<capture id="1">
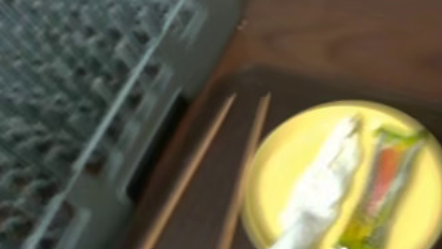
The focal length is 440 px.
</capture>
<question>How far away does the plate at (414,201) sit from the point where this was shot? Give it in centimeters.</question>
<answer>approx. 38.8 cm</answer>
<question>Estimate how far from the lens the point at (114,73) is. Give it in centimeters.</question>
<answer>approx. 62.6 cm</answer>
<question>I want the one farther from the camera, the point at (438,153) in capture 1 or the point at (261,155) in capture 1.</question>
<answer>the point at (261,155) in capture 1</answer>
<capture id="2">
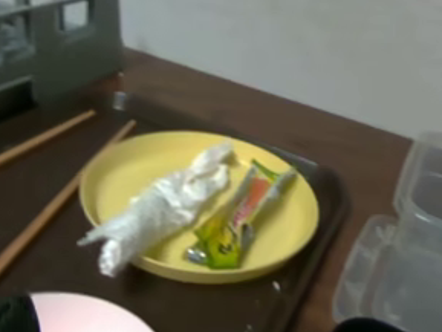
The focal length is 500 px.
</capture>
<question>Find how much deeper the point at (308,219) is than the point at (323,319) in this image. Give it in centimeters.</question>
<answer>approx. 6.4 cm</answer>
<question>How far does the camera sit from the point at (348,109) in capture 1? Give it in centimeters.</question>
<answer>approx. 45.0 cm</answer>
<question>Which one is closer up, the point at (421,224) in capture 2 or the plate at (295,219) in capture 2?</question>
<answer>the point at (421,224) in capture 2</answer>
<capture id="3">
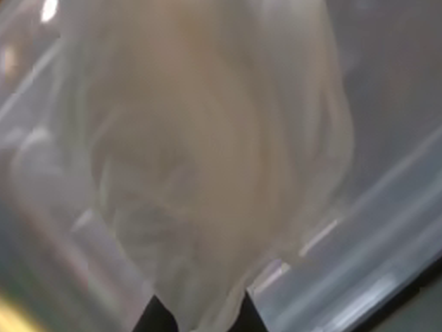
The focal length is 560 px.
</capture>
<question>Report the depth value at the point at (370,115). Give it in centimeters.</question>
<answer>approx. 22.9 cm</answer>
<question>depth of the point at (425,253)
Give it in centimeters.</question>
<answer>approx. 23.4 cm</answer>
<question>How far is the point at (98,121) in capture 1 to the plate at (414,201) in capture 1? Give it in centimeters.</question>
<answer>approx. 39.4 cm</answer>
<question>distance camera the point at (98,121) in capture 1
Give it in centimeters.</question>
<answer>approx. 58.2 cm</answer>
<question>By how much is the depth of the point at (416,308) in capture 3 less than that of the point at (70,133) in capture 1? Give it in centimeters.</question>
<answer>35.5 cm</answer>
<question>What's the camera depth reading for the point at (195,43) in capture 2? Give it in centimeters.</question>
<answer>approx. 66.2 cm</answer>
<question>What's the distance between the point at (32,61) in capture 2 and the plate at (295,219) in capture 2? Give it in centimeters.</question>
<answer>approx. 29.8 cm</answer>
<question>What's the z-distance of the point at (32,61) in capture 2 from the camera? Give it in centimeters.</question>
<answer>approx. 49.7 cm</answer>
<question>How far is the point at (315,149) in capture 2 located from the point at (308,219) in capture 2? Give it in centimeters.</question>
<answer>approx. 15.6 cm</answer>
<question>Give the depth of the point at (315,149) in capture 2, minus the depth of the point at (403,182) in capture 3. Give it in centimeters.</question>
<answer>29.9 cm</answer>
